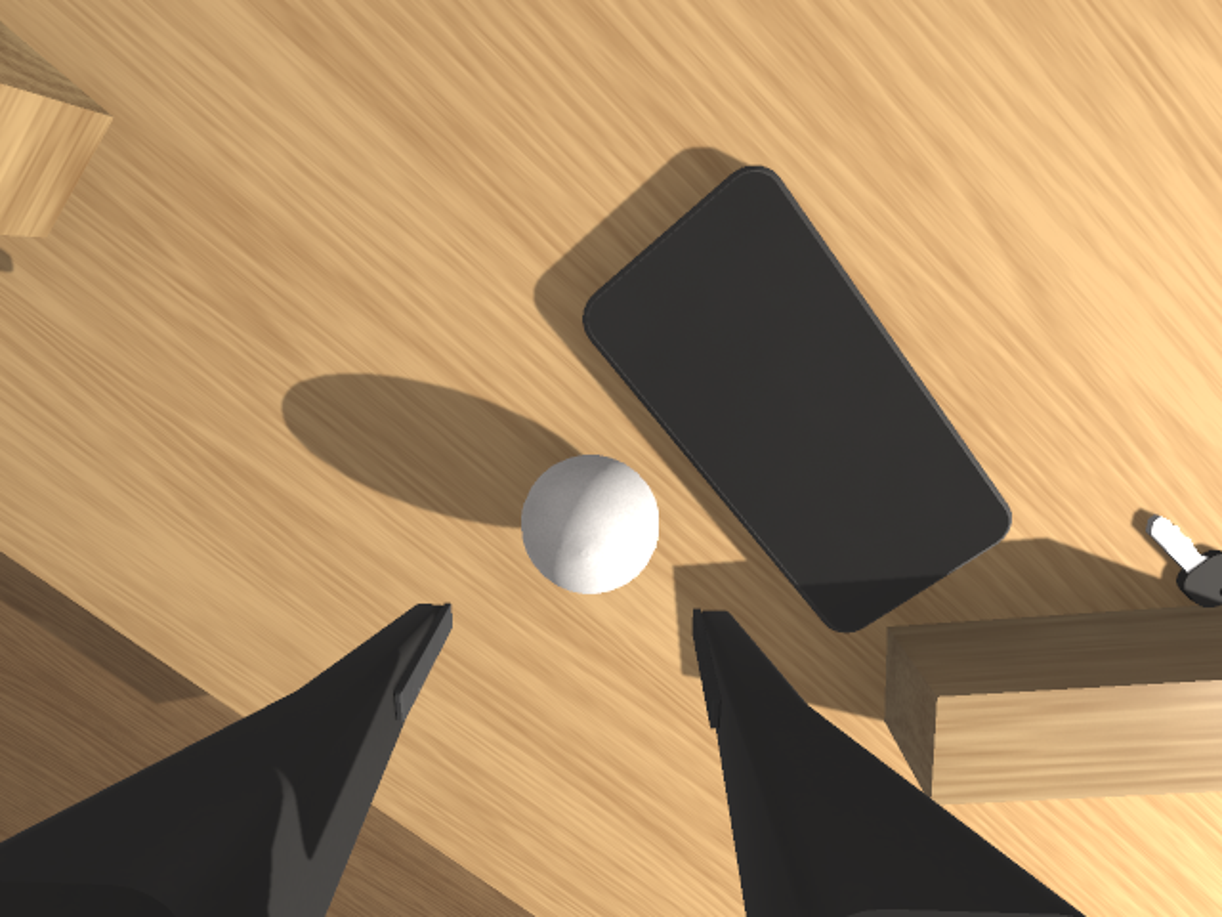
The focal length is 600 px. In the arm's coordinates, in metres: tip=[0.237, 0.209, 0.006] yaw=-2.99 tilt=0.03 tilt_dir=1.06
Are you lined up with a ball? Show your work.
Ball: at (590, 524)
Where the gripper would land: (588, 529)
Offset right in the image ≈ 0.000 m
Offset up in the image ≈ 0.001 m
Image right, in the arm's axes = (cos(yaw), sin(yaw)) = (cos(-2.99), sin(-2.99)) = (-0.989, -0.151)
Image up, in the arm's axes = (-sin(yaw), cos(yaw)) = (0.151, -0.989)
Move = offset right × image right + offset up × image up = 0.000 × (-0.989, -0.151) + 0.001 × (0.151, -0.989) = (0.000, -0.001) m
Target = tip + move = (0.237, 0.209) + (0.000, -0.001) = (0.237, 0.208) m
Length of the move = √(0.000² + (-0.001)²) = 0.001 m
Lined up (within 0.02 m)? 0.001 < 0.02, so yes
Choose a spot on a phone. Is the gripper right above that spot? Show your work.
Phone: at (797, 404)
Where the gripper would land: (588, 529)
Offset right in the image ≈ 0.062 m
Offset up in the image ≈ 0.029 m
Image right, in the arm's axes = (cos(yaw), sin(yaw)) = (cos(-2.99), sin(-2.99)) = (-0.989, -0.151)
Image up, in the arm's axes = (-sin(yaw), cos(yaw)) = (0.151, -0.989)
Move = offset right × image right + offset up × image up = 0.062 × (-0.989, -0.151) + 0.029 × (0.151, -0.989) = (-0.057, -0.038) m
Target = tip + move = (0.237, 0.209) + (-0.057, -0.038) = (0.180, 0.171) m
Length of the move = √((-0.057)² + (-0.038)²) = 0.069 m
Lined up (within 0.02 m)? 0.069 ≥ 0.02, so no
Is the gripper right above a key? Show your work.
Key: at (1194, 564)
Where the gripper would land: (588, 529)
Offset right in the image ≈ 0.202 m
Offset up in the image ≈ -0.025 m
Image right, in the arm's axes = (cos(yaw), sin(yaw)) = (cos(-2.99), sin(-2.99)) = (-0.989, -0.151)
Image up, in the arm's axes = (-sin(yaw), cos(yaw)) = (0.151, -0.989)
Move = offset right × image right + offset up × image up = 0.202 × (-0.989, -0.151) + (-0.025) × (0.151, -0.989) = (-0.204, -0.006) m
Target = tip + move = (0.237, 0.209) + (-0.204, -0.006) = (0.033, 0.203) m
Length of the move = √((-0.204)² + (-0.006)²) = 0.204 m
Lined up (within 0.02 m)? 0.204 ≥ 0.02, so no
